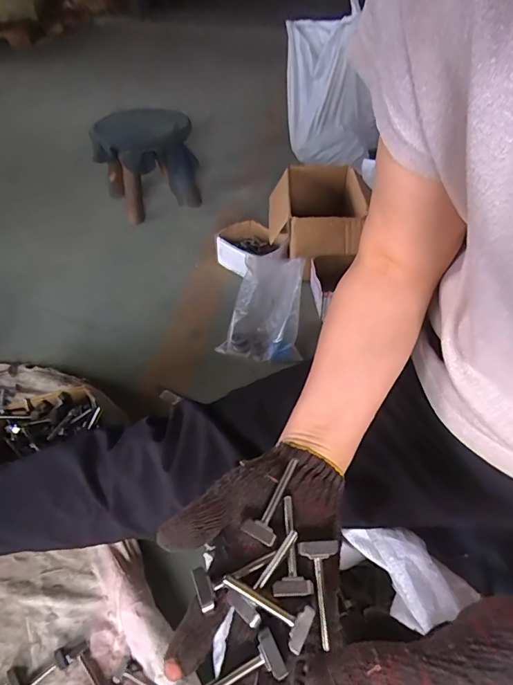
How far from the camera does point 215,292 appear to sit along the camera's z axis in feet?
3.169

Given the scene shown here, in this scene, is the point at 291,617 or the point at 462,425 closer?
the point at 291,617

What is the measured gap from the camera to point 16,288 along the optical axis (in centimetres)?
95.7

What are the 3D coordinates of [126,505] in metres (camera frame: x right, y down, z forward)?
(-0.136, 0.170, 0.433)

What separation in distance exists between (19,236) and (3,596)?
3.939 ft

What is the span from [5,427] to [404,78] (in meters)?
0.683

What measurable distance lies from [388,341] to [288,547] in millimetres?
173

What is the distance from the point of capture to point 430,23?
196mm

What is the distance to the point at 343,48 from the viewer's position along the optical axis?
1247 millimetres

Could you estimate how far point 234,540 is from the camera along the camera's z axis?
0.290 m

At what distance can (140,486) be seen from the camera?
1.412ft

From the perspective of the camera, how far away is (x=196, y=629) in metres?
0.265

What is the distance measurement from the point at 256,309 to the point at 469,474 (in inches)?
22.56

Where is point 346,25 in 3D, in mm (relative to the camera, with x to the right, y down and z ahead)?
(264, -928, 1213)

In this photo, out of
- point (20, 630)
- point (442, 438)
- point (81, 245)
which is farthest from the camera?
point (81, 245)

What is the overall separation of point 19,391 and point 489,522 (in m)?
0.749

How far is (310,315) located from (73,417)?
0.530 meters

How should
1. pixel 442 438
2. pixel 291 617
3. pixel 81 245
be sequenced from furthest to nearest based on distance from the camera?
pixel 81 245
pixel 442 438
pixel 291 617

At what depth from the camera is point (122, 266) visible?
3.529ft

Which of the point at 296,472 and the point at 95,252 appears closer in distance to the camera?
the point at 296,472

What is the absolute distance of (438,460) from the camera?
1.212 ft

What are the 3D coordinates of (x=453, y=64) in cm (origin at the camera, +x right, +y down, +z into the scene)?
(9.4, -13.3, 19.8)

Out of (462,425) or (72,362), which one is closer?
(462,425)
